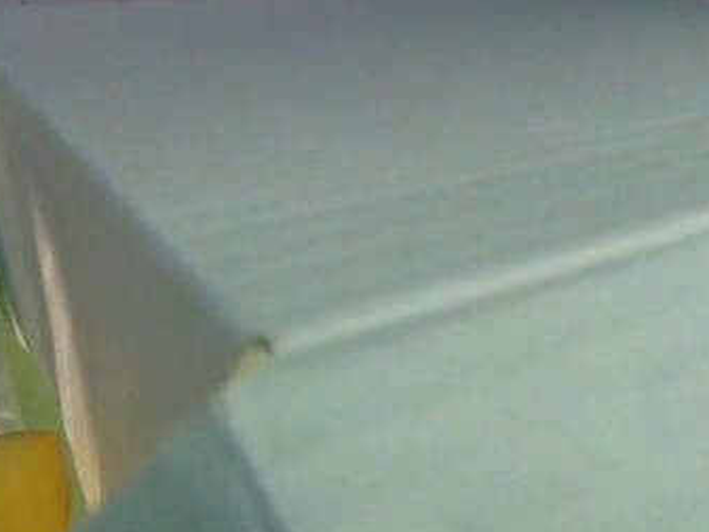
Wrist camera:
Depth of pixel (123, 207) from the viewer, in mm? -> 63 millimeters
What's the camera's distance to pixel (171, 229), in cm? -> 5.9 centimeters
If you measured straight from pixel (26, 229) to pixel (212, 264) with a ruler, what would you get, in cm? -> 5.6 centimeters
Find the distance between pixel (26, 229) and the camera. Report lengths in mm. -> 100 millimeters
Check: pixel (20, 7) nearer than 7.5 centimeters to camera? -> No
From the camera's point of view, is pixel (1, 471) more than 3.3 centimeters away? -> Yes
